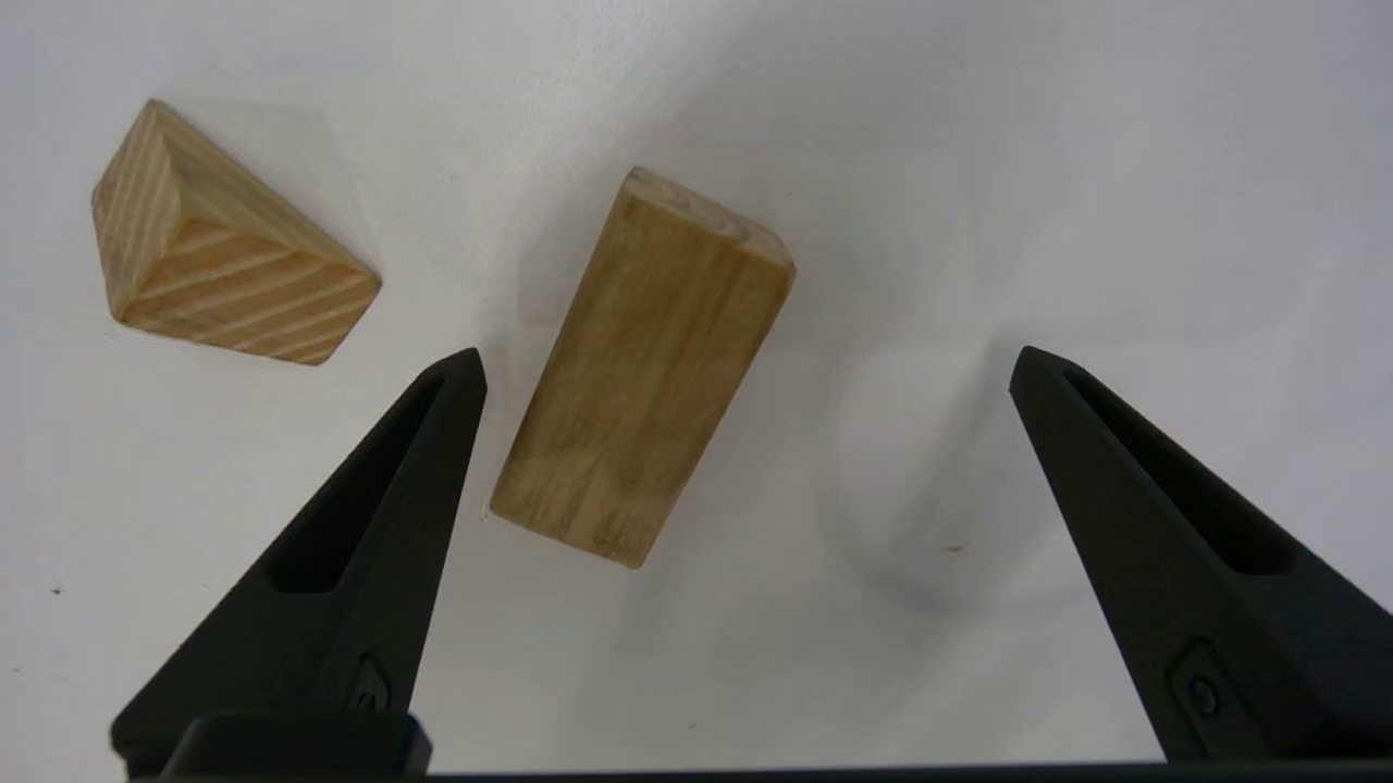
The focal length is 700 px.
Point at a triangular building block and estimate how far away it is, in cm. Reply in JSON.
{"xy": [218, 260], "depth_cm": 11.2}
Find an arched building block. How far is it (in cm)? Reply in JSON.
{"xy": [642, 371], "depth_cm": 10.8}
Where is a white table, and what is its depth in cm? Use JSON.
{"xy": [1089, 163], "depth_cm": 12.6}
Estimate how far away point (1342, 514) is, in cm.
15.7
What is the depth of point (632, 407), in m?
0.110
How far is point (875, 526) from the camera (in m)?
0.158
